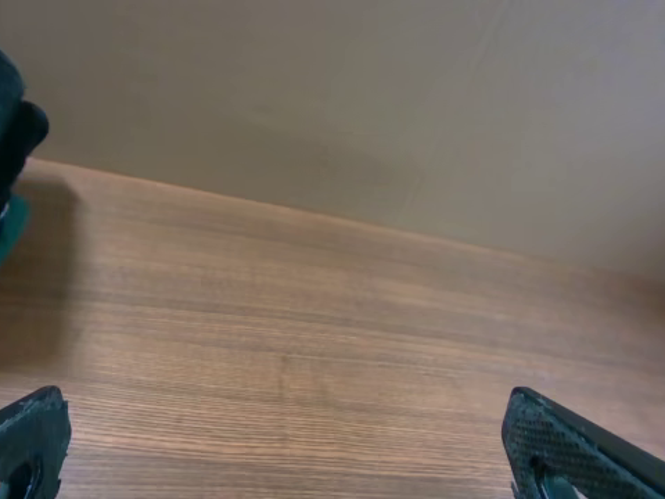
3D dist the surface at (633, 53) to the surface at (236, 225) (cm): 51.9
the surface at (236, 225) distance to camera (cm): 54.2
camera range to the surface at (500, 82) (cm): 56.6
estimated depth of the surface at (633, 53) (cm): 56.8
